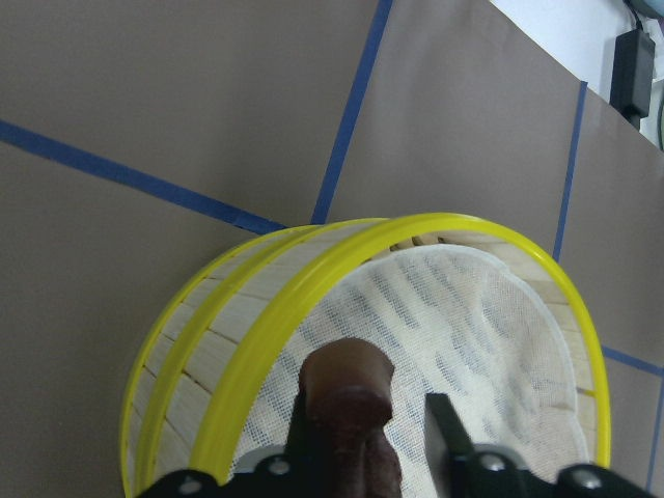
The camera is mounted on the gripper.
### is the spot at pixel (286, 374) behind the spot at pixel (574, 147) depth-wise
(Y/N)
N

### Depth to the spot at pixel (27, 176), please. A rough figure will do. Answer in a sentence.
The distance between the lens and the spot at pixel (27, 176) is 22 centimeters.

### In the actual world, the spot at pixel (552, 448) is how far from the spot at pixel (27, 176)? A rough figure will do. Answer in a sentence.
The straight-line distance between the spot at pixel (552, 448) and the spot at pixel (27, 176) is 30 centimeters.

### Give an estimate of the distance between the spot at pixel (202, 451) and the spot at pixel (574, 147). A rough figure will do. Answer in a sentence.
distance from the spot at pixel (202, 451) to the spot at pixel (574, 147) is roughly 43 centimeters

